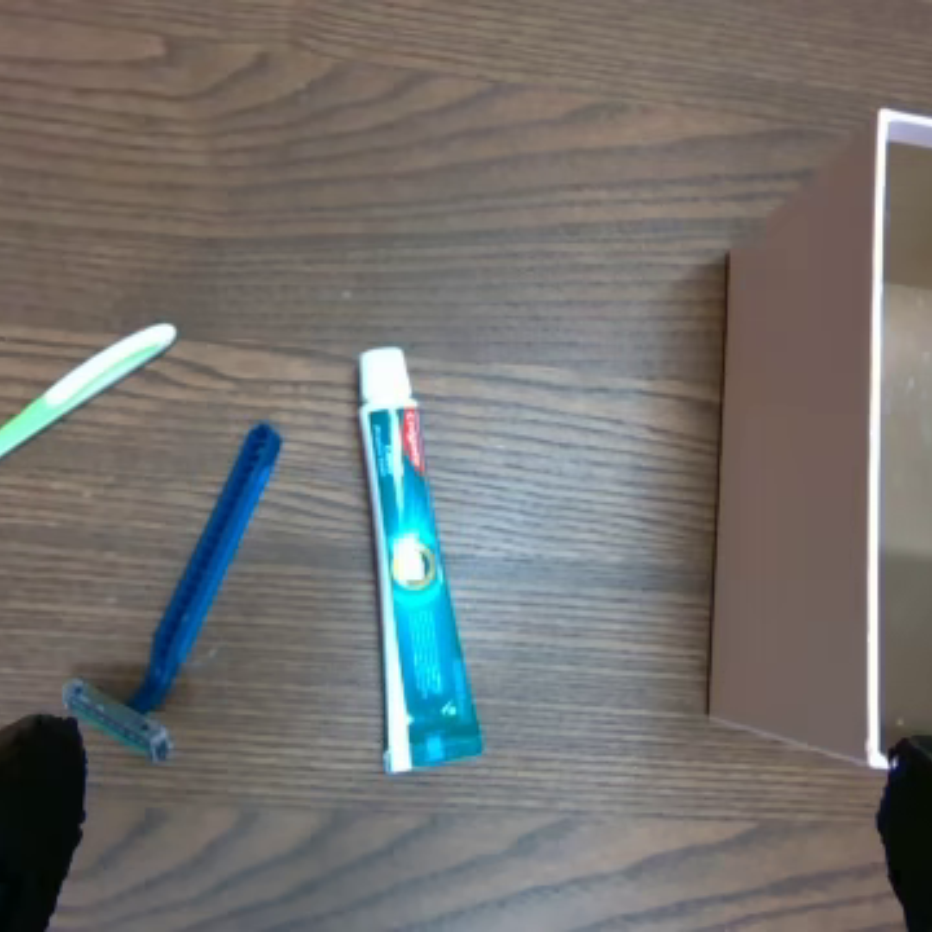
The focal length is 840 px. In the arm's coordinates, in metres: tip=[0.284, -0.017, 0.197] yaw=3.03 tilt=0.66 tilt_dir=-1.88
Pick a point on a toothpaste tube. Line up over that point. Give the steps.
Toothpaste tube: at (433, 733)
Going straight down, the gripper lands at: (388, 675)
Gap right in the picture: about 0.016 m
Gap up in the picture: about -0.019 m
Picture right, in the arm's axes = (cos(yaw), sin(yaw)) = (cos(3.03), sin(3.03)) = (-0.994, 0.111)
Picture up, in the arm's axes = (-sin(yaw), cos(yaw)) = (-0.111, -0.994)
Move = gap right * picture right + gap up * picture up = 0.016 * (-0.994, 0.111) + (-0.019) * (-0.111, -0.994) = (-0.014, 0.021) m
Goal = tip + move = (0.284, -0.017) + (-0.014, 0.021) = (0.270, 0.004) m
Distance to move = sqrt((-0.014)^2 + 0.021^2) = 0.025 m
Lined up to begin with (within 0.02 m)? 0.025 >= 0.02, so no
